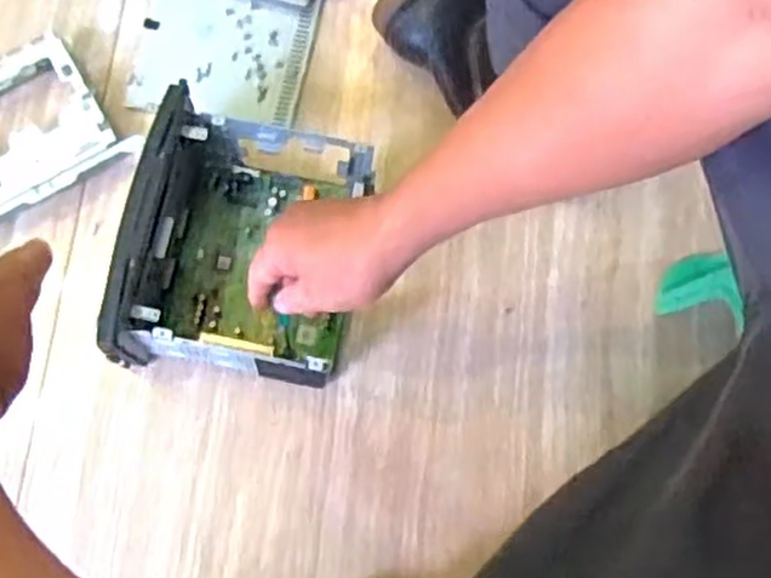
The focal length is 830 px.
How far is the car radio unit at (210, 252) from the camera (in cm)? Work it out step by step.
Endpoints: (185, 81), (123, 366)
Actual span ≈ 23.1 cm
Span in pixels = √((185 − 123)² + (366 − 81)²) = 292 px
Distance = focal length × actual span ÷ span in pixels = 830 × 23.1 ÷ 292 = 65.7 cm
